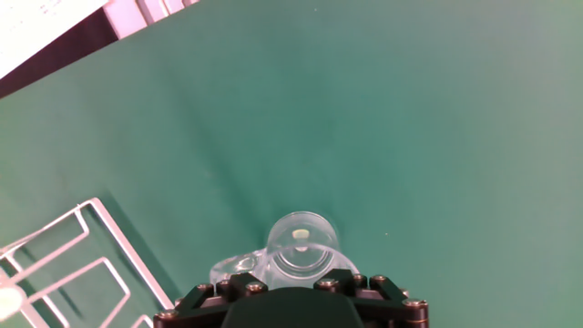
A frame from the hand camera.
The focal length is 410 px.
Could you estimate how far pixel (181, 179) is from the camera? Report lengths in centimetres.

42.0

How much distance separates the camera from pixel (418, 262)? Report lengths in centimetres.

43.6

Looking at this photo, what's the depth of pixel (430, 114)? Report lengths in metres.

0.410

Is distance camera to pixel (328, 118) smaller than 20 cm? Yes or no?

no

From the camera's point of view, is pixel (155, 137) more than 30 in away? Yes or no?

no

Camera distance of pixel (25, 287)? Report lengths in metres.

0.434

